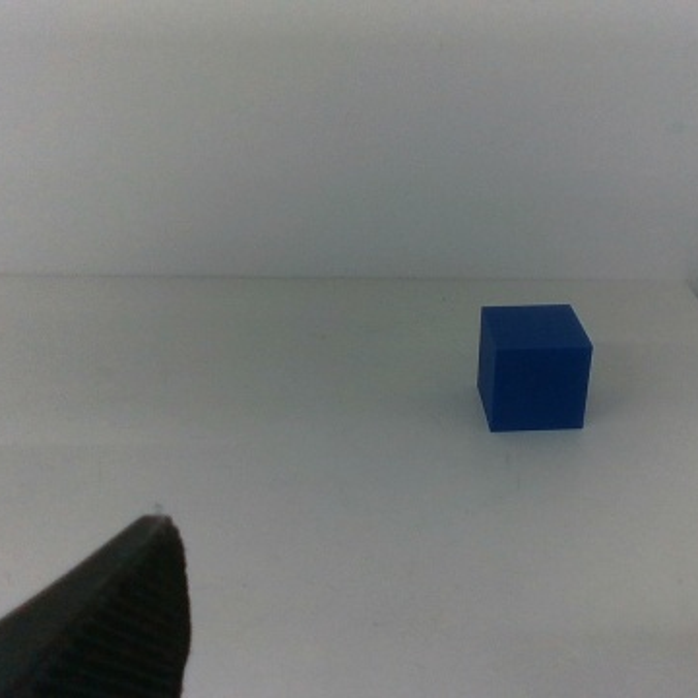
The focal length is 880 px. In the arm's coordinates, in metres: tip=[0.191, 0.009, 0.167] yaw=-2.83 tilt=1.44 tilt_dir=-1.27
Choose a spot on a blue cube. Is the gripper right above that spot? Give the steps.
Blue cube: at (536, 348)
Where the gripper would land: below the picture
Offset right in the picture ≈ 0.062 m
Offset up in the picture ≈ 0.307 m
Picture right, in the arm's axes = (cos(yaw), sin(yaw)) = (cos(-2.83), sin(-2.83)) = (-0.952, -0.307)
Picture up, in the arm's axes = (-sin(yaw), cos(yaw)) = (0.307, -0.952)
Move = offset right · picture right + offset up · picture up = 0.062 · (-0.952, -0.307) + 0.307 · (0.307, -0.952) = (0.035, -0.311) m
Goal = tip + move = (0.191, 0.009) + (0.035, -0.311) = (0.226, -0.302) m
Length of the move = √(0.035² + (-0.311)²) = 0.313 m
Lined up (within 0.02 m)? 0.313 ≥ 0.02, so no
